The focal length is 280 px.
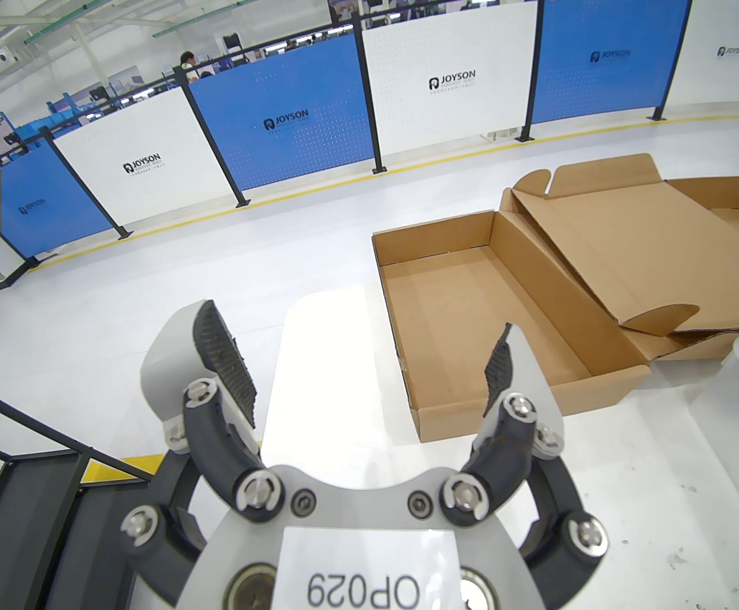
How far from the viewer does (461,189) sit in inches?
85.24

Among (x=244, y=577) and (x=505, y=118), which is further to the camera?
(x=505, y=118)

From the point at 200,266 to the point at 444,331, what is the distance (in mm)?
2148

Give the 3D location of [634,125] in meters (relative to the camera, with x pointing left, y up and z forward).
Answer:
(-2.677, 1.789, 2.419)

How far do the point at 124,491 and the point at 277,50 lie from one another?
3114 millimetres

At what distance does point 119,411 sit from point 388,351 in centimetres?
151.2

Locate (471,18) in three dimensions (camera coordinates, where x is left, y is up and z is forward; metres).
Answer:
(-0.877, 2.256, 1.971)

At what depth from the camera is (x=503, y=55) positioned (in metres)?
2.153

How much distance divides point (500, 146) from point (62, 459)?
11.596 ft

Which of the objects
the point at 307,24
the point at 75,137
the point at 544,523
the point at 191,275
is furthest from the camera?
the point at 307,24

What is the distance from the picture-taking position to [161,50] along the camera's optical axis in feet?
9.110

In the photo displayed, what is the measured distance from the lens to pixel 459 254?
489mm

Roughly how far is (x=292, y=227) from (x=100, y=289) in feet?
5.166

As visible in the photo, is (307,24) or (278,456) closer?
(278,456)

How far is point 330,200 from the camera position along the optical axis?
2.473 meters

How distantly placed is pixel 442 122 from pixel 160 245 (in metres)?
2.840

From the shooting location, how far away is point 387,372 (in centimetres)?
35.3

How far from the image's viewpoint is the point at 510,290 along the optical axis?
0.409 metres

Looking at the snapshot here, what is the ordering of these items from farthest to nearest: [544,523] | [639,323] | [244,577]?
[639,323]
[544,523]
[244,577]

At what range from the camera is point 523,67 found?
2220 mm

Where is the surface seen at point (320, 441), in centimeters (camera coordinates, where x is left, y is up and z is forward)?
(4.1, -14.4, 30.2)

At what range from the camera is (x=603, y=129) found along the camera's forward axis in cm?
247.0
